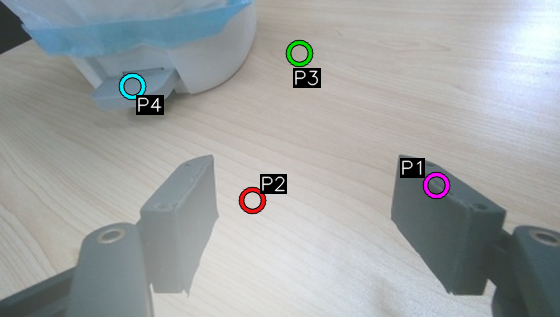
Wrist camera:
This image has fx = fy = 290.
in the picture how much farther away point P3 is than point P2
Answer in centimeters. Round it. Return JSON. {"estimate_cm": 10}
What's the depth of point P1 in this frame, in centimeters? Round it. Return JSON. {"estimate_cm": 8}
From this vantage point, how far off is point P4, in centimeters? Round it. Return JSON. {"estimate_cm": 23}
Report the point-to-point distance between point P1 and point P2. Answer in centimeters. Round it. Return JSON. {"estimate_cm": 12}
